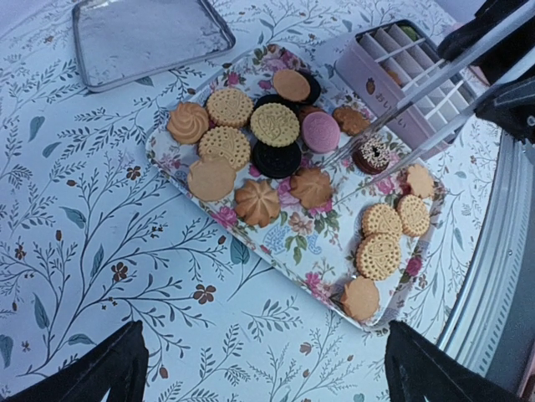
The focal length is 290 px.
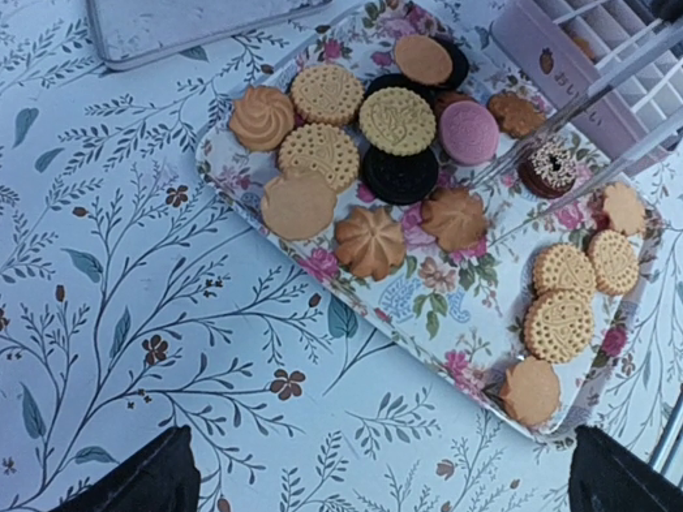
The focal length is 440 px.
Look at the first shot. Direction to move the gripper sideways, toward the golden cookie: right.
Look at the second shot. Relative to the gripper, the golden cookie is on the right.
